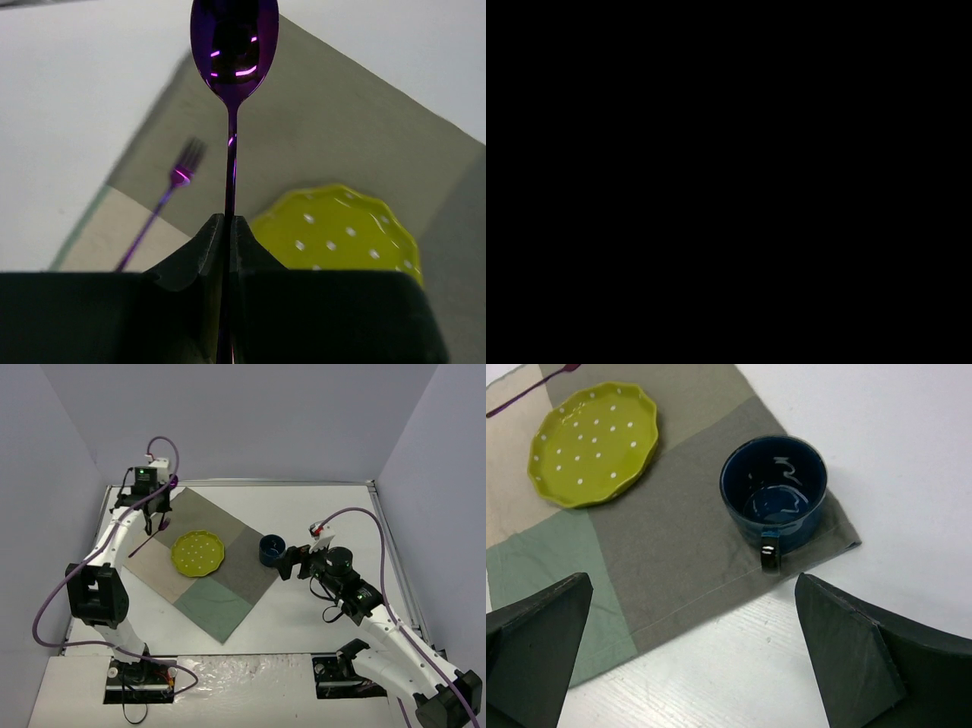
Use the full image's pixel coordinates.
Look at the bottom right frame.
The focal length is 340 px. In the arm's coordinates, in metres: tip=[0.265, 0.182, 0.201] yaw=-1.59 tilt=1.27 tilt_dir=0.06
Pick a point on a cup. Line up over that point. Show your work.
Cup: at (775, 490)
Where the gripper would land: (751, 634)
Gap right in the image ≈ 0.037 m
Gap up in the image ≈ 0.144 m
Image right, in the arm's axes = (cos(yaw), sin(yaw)) = (cos(-1.59), sin(-1.59)) = (-0.019, -1.000)
Image up, in the arm's axes = (-sin(yaw), cos(yaw)) = (1.000, -0.019)
Move = gap right * image right + gap up * image up = 0.037 * (-0.019, -1.000) + 0.144 * (1.000, -0.019) = (0.143, -0.040) m
Target = tip + move = (0.265, 0.182) + (0.143, -0.040) = (0.408, 0.142) m
Distance to move = sqrt(0.143^2 + (-0.040)^2) = 0.148 m
Already lined up (within 0.02 m)? 0.148 >= 0.02, so no
